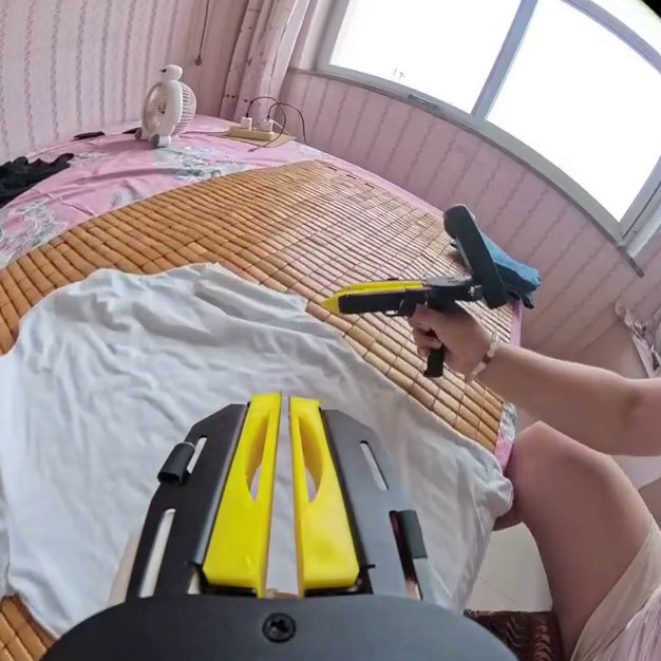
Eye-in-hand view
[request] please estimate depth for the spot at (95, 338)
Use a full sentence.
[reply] The spot at (95, 338) lies at roughly 323 mm from the camera.
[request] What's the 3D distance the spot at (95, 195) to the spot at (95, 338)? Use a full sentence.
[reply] From the spot at (95, 195) to the spot at (95, 338) it is 551 mm.
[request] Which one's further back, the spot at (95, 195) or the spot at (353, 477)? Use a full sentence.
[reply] Comparing the spot at (353, 477) and the spot at (95, 195), the more distant object is the spot at (95, 195).
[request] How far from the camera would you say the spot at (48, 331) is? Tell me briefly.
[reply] The spot at (48, 331) sits 302 mm from the camera.
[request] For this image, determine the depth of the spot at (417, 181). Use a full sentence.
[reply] From the lens, the spot at (417, 181) is about 1729 mm away.
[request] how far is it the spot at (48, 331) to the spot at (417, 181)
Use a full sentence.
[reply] The Euclidean distance from the spot at (48, 331) to the spot at (417, 181) measures 1933 mm.
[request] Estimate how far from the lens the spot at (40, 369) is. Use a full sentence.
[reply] Measured from the camera, the spot at (40, 369) is 263 mm away.
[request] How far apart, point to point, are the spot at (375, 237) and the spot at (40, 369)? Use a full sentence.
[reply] The spot at (375, 237) and the spot at (40, 369) are 764 mm apart.
